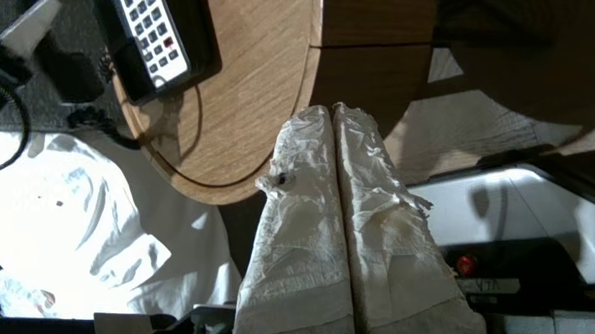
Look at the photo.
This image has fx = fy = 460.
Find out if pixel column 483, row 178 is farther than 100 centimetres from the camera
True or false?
false

